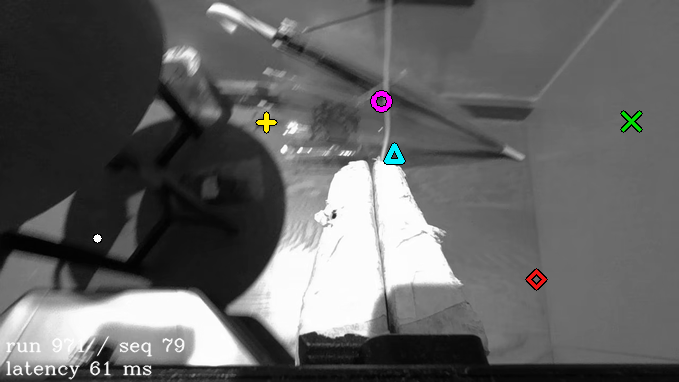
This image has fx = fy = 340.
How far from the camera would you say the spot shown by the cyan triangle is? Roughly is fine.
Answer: 77cm, roughly.
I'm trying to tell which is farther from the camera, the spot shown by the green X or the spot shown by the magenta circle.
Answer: It would be the spot shown by the magenta circle.
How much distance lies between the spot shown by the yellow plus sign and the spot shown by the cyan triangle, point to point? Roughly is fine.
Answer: Just about 34cm.
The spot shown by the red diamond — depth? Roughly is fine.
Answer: Somewhere near 72cm.
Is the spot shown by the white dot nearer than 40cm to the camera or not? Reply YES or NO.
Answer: NO.
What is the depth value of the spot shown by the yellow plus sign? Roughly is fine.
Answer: The depth is 87cm.
